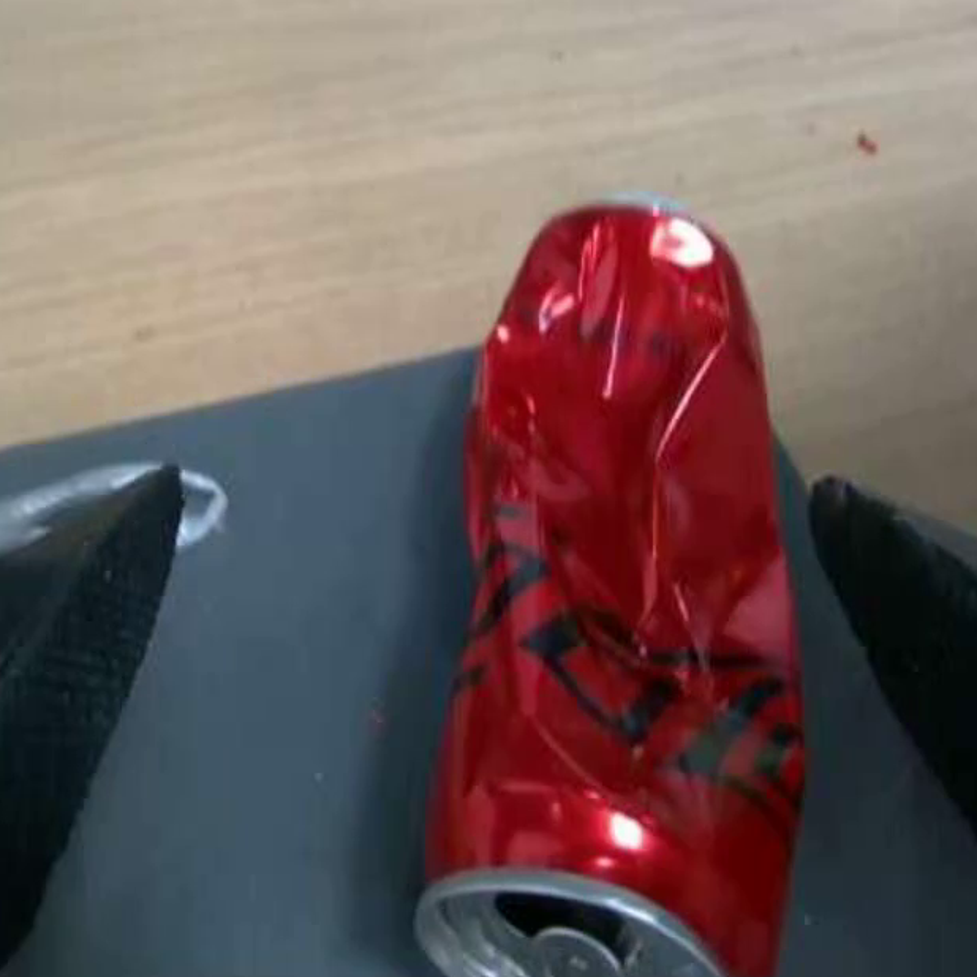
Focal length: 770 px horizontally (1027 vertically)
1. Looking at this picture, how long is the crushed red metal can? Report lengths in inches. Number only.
4.8
